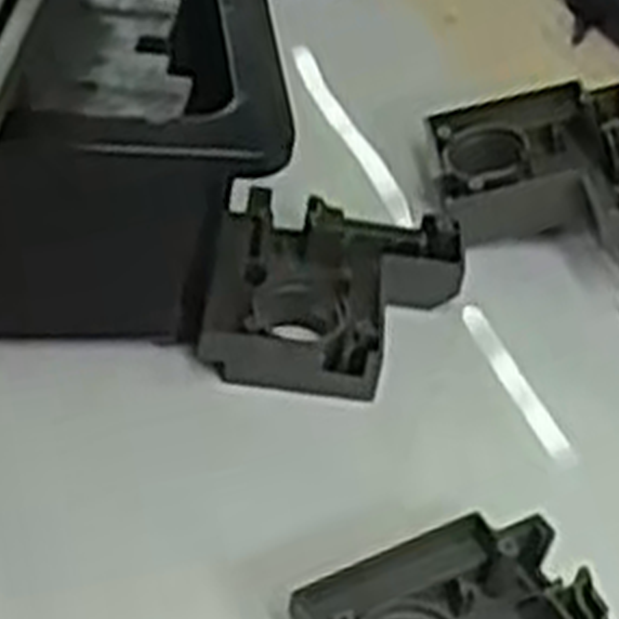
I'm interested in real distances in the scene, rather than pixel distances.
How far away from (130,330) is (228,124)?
89mm

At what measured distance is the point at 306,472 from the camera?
0.452 metres

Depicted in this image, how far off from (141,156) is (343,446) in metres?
0.108

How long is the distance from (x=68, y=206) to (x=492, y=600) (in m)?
0.162

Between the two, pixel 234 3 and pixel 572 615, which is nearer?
pixel 572 615

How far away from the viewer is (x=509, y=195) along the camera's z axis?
53.8 cm

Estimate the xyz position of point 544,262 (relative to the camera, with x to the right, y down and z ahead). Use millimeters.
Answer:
(84, -17, 544)

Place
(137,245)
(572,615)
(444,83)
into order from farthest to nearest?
(444,83), (137,245), (572,615)

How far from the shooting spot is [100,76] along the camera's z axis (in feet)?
1.473

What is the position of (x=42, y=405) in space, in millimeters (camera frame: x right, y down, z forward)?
(-81, 29, 465)

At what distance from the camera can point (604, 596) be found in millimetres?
416

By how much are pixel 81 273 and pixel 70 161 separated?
0.181 ft

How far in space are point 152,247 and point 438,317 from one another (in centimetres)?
11.1

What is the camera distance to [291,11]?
2.161ft

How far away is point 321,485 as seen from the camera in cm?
44.7

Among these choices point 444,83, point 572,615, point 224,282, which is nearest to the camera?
point 572,615

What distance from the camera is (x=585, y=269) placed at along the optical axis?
54.5 cm

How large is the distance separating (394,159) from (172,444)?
9.83 inches

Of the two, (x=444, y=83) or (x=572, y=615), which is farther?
(x=444, y=83)

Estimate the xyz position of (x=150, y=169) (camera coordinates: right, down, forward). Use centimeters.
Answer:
(-4.4, -3.9, 42.2)

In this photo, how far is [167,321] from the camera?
1.592ft

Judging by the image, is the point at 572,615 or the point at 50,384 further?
the point at 50,384

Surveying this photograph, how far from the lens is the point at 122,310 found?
0.478m
